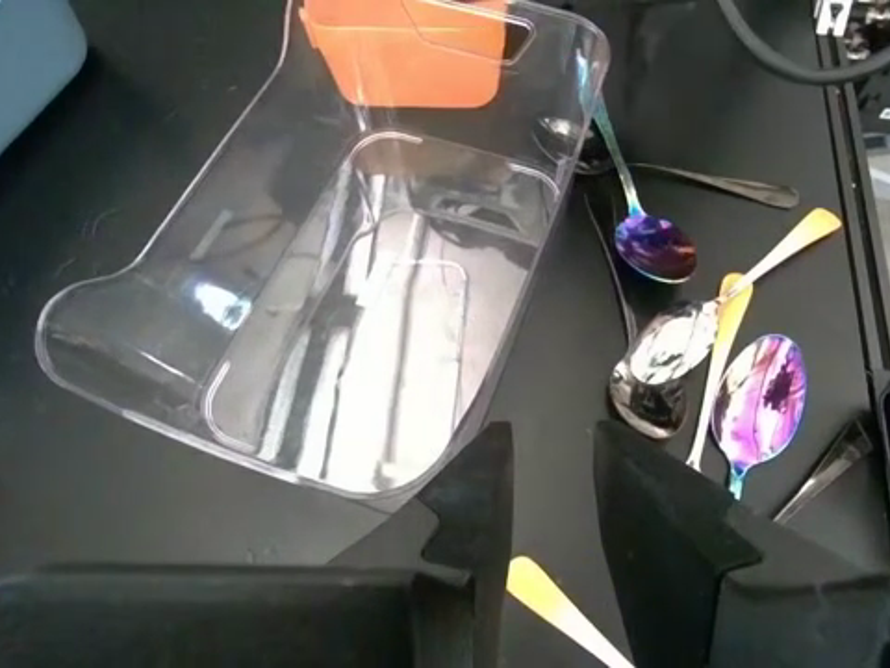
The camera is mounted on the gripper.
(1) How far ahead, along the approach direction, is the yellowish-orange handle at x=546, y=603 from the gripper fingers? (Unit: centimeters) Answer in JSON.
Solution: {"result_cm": 13.2}
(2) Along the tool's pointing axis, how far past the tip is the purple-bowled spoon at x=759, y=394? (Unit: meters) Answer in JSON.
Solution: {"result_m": 0.182}
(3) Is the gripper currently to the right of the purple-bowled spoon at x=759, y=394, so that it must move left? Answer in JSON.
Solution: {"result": false}
